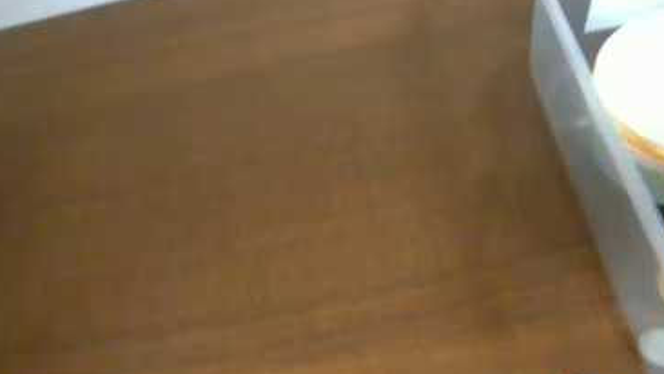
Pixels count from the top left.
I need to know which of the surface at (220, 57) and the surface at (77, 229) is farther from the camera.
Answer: surface at (220, 57)
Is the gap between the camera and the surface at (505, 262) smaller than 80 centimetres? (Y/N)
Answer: Y
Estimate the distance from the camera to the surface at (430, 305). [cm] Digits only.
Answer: 37.5
